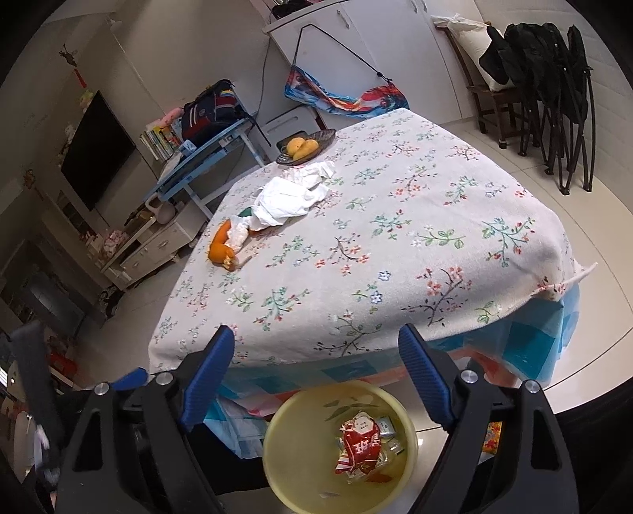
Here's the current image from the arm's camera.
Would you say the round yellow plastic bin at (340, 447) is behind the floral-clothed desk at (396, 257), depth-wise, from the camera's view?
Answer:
yes
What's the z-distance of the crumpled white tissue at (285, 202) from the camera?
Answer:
about 30 cm
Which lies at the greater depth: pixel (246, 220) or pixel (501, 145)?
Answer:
pixel (501, 145)
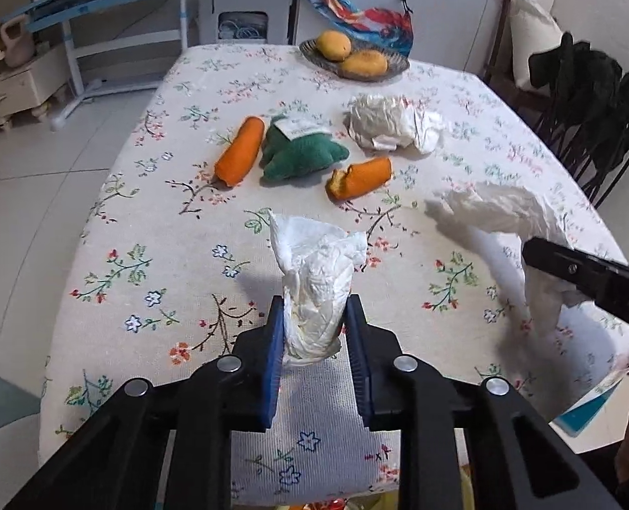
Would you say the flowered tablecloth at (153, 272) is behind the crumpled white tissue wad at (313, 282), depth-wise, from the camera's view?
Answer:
yes
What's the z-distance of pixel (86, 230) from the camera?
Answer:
about 16 cm
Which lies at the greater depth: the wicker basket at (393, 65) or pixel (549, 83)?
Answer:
pixel (549, 83)
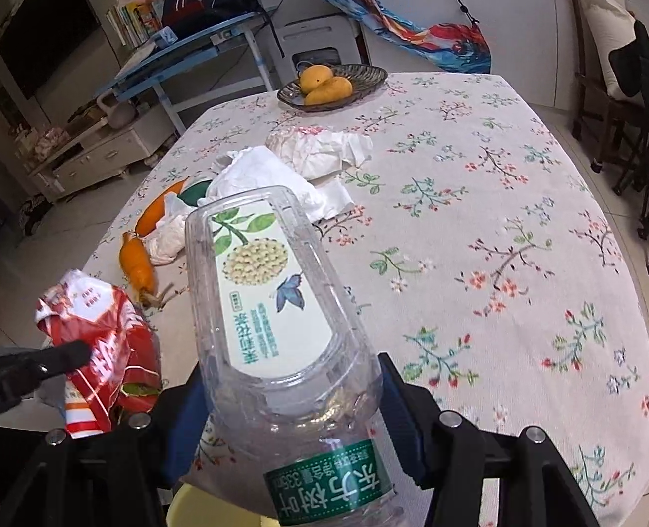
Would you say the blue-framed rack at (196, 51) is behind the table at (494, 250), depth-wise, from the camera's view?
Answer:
yes
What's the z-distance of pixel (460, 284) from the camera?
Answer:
about 16 cm
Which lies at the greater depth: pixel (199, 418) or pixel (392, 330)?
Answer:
pixel (392, 330)
